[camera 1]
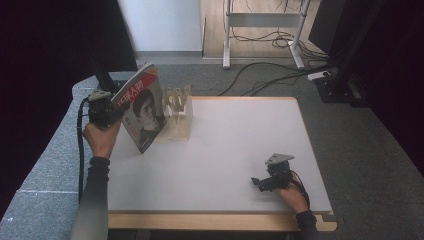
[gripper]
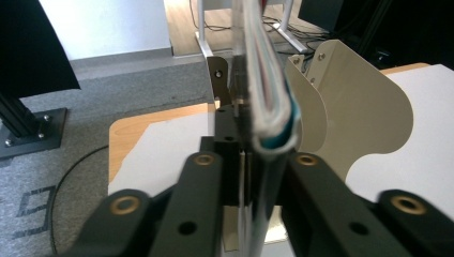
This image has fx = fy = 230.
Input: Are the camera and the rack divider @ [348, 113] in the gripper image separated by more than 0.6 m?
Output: No
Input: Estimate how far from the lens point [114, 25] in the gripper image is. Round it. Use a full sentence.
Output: Relative to the camera, point [114, 25] in the gripper image sits at a depth of 1.48 m.
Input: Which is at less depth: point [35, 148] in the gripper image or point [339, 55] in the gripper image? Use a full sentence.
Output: Between point [35, 148] in the gripper image and point [339, 55] in the gripper image, the one more in the foreground is point [339, 55] in the gripper image.
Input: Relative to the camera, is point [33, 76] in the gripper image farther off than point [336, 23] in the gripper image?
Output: No
